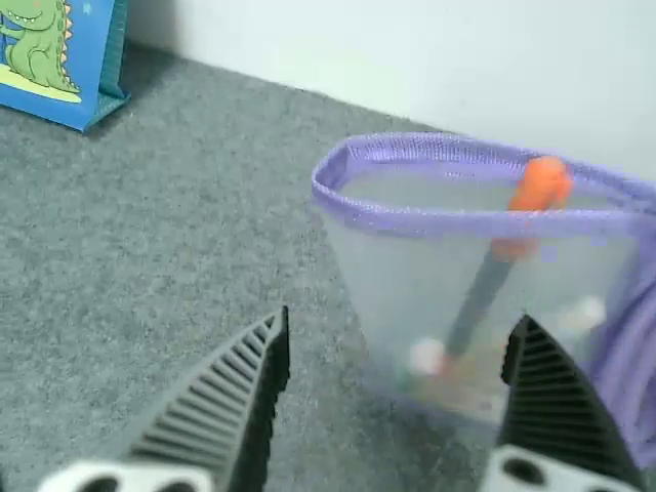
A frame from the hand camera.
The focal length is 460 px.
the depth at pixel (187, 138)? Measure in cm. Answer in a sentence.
The camera sees pixel (187, 138) at a depth of 47.8 cm.
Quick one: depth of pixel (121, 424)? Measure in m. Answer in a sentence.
The range from the camera to pixel (121, 424) is 0.321 m.
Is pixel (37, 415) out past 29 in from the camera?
No
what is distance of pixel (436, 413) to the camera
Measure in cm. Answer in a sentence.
Pixel (436, 413) lies at roughly 35.8 cm from the camera.
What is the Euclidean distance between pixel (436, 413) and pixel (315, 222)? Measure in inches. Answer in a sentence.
A string stretched from pixel (436, 413) to pixel (315, 222) would measure 7.8 in.
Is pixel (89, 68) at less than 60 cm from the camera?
Yes
